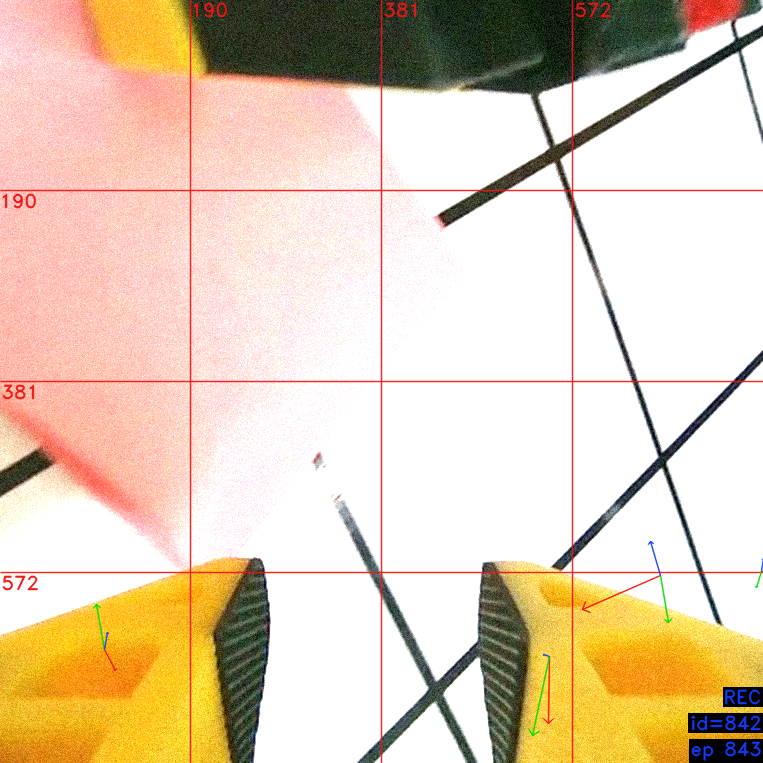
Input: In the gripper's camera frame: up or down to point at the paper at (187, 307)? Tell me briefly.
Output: Nudge it up.
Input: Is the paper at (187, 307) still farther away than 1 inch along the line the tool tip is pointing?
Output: Yep
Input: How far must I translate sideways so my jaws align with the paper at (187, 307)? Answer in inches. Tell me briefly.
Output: It comes to 1.4 inches to the left.
